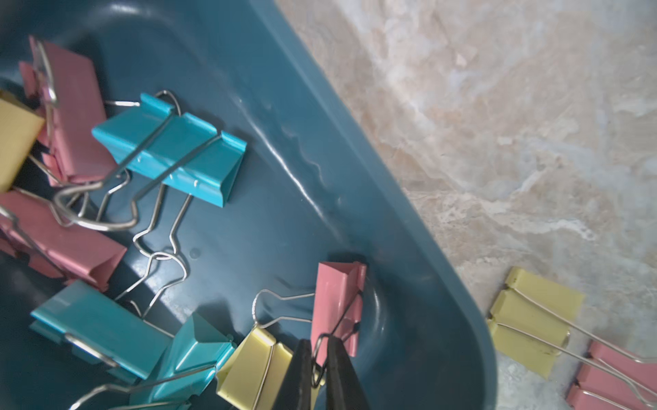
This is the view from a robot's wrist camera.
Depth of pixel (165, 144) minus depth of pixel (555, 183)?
About -0.057 m

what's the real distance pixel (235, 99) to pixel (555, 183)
About 0.208 m

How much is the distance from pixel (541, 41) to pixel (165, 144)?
About 0.225 m

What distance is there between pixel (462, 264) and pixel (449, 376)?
About 0.076 m

